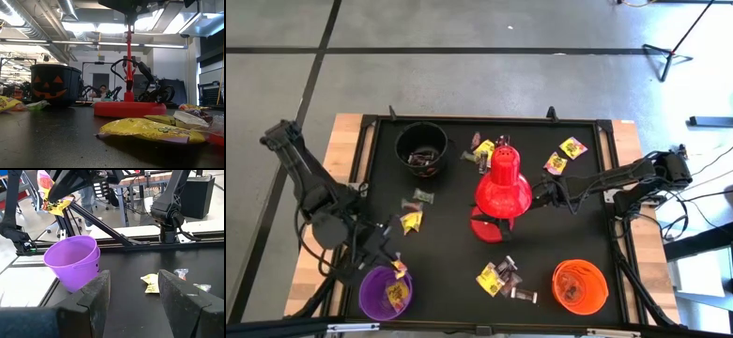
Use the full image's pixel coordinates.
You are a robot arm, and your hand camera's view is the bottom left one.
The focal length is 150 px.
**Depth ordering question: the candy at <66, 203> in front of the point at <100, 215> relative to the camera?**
Yep.

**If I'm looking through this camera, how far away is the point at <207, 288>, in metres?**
0.355 m.

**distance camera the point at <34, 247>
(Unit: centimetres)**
68.6 cm.

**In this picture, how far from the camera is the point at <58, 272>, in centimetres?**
37.2 cm.

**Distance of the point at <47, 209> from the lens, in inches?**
10.2 in.

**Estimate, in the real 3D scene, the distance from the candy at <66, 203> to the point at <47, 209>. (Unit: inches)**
1.3 in.

